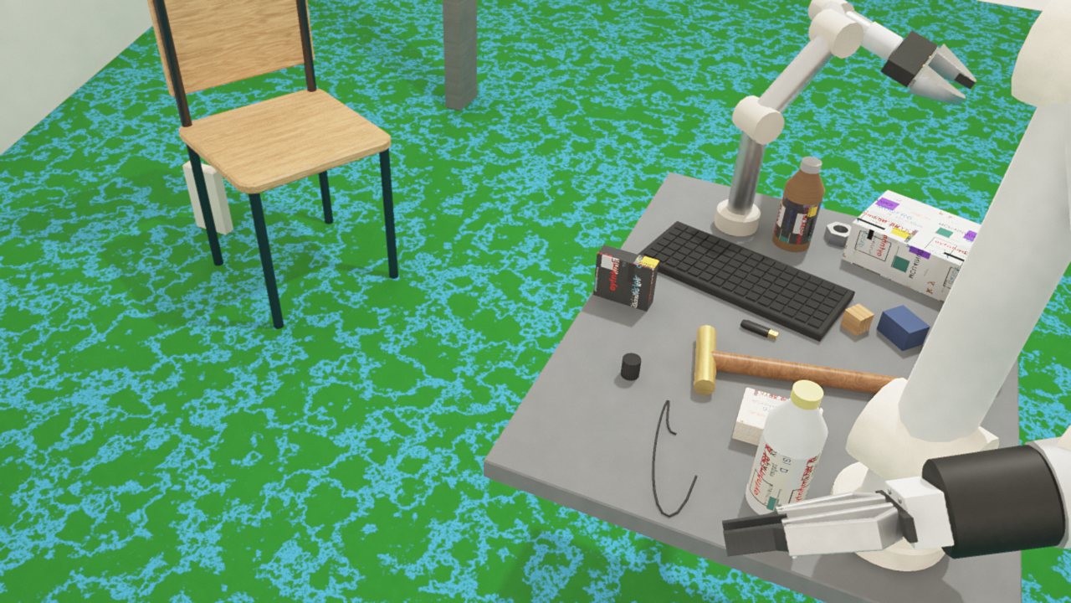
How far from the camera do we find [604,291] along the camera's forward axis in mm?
1254

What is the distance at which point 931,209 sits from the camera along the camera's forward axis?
1360 mm

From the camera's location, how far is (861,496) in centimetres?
66.5

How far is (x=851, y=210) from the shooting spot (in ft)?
9.881

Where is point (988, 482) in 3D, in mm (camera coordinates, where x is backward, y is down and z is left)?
(-588, 123, -308)

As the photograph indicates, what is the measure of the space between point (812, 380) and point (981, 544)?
0.536 metres

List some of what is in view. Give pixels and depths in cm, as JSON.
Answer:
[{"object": "bottle", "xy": [800, 208], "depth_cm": 132.7}, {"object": "hammer", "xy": [773, 368], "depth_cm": 112.2}]

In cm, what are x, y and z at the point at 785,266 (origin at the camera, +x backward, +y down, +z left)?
(-131.3, -5.3, -37.9)

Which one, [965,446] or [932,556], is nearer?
[965,446]

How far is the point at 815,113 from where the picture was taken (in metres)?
3.620

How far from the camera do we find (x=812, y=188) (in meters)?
1.311

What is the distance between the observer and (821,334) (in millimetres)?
1194

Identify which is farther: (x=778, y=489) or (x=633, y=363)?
(x=633, y=363)

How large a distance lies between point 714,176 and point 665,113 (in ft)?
1.716

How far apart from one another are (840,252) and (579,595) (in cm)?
87.9

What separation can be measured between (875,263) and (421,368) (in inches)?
50.82

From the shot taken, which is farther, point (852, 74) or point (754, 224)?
point (852, 74)

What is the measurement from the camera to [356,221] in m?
2.842
